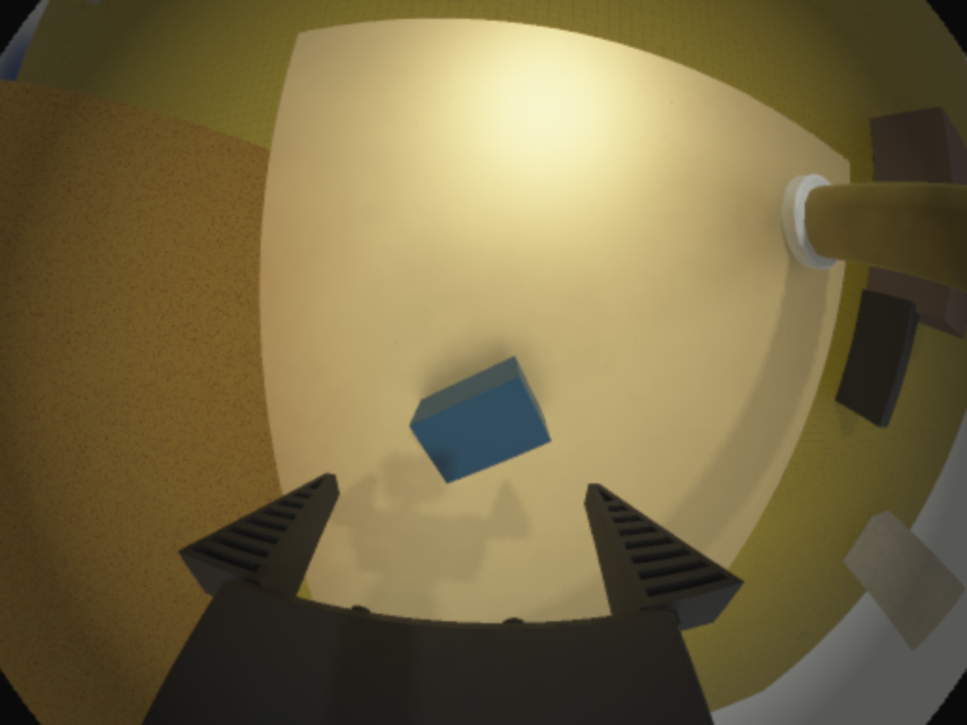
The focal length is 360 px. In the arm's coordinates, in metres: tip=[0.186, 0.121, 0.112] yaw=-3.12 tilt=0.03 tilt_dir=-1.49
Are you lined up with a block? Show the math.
Block: pixel (480, 421)
Where the gripper would land: (474, 372)
Offset right in the image: about 0.007 m
Offset up in the image: about -0.018 m
Image right, in the arm's axes = (cos(yaw), sin(yaw)) = (cos(-3.12), sin(-3.12)) = (-1.000, -0.022)
Image up, in the arm's axes = (-sin(yaw), cos(yaw)) = (0.022, -1.000)
Move = offset right * image right + offset up * image up = 0.007 * (-1.000, -0.022) + (-0.018) * (0.022, -1.000) = (-0.007, 0.018) m
Goal = tip + move = (0.186, 0.121) + (-0.007, 0.018) = (0.179, 0.139) m
Length of the move = sqrt((-0.007)^2 + 0.018^2) = 0.019 m
Lined up (within 0.02 m)? 0.019 < 0.02, so yes
